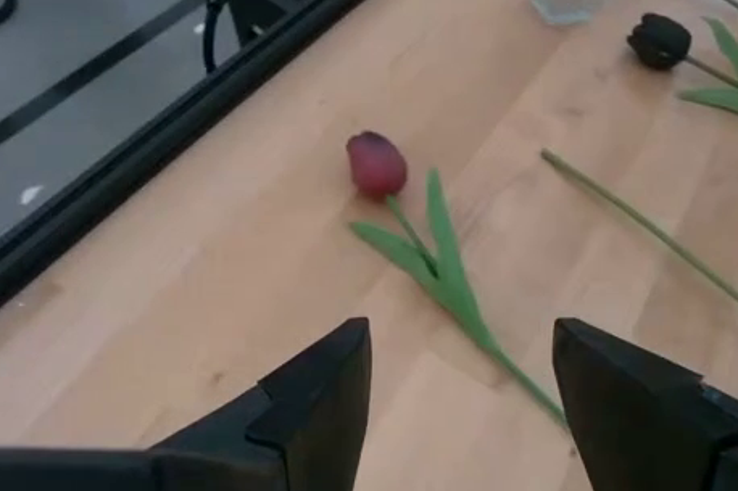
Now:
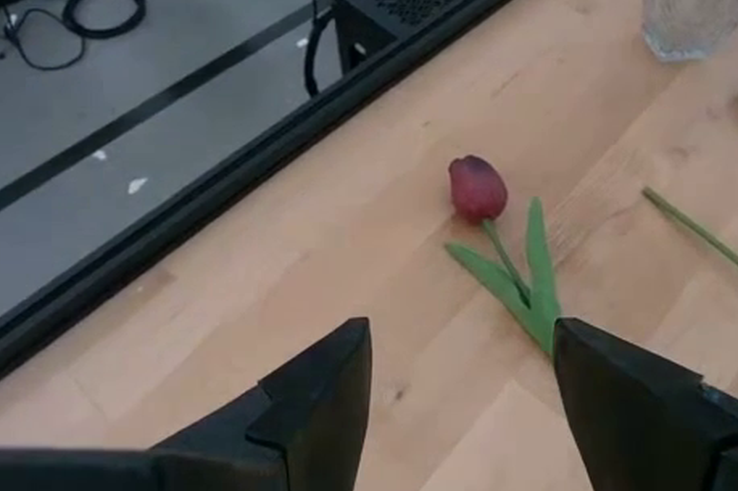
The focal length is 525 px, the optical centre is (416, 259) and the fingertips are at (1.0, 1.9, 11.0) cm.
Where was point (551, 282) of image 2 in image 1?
[457, 252]
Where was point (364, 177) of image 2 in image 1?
[262, 162]
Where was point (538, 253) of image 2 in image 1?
[441, 224]
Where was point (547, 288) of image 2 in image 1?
[452, 258]
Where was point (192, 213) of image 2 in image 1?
[75, 216]
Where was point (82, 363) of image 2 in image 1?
out of view
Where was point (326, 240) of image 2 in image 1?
[226, 231]
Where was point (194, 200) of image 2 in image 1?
[76, 200]
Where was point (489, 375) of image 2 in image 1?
[405, 349]
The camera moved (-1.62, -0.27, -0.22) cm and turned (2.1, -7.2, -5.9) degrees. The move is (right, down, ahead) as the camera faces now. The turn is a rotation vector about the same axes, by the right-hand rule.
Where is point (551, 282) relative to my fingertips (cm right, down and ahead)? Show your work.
Same point in image 1: (457, 252)
Lens distortion: small
With the camera's turn undone = (457, 252) rotated by (-2.1, 7.2, 5.9) degrees = (524, 279)
Disparity in x = 524 - 551 = -27 px
Pixels from centre = 524 - 416 = 108 px
Depth = (focal length * move right - pixels from centre * move ahead) / disparity = (525 * (-1.62) - 108 * (-0.22)) / (-27) = (-850.5 - (-23.76)) / (-27) = -826.74 / (-27) = 30.6 cm
Right of the camera = (x - centre x) * depth / focal length = (551 - 416) * 30.6 / 525 = 7.9 cm
Down from the camera = (y - centre y) * depth / focal length = (282 - 259) * 30.6 / 525 = 1.3 cm
From the fingertips = (right, down, depth) - fingertips = (7.9, 1.3, 30.6) - (1.0, 1.9, 11.0) = (6.9, -0.6, 19.6) cm
Would closing now pinch that exact spot? no
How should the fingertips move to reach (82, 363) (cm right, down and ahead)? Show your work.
Same point in image 1: out of view, so can't triangulate
Depth by eye ~ 29.0 cm
Right of the camera ~ -18.7 cm
Down from the camera ~ 5.8 cm
From the fingertips = (right, down, depth) - fingertips = (-18.7, 5.8, 29.0) - (1.0, 1.9, 11.0) = (-19.7, 3.9, 18.0) cm
Would closing now pinch that exact spot? no
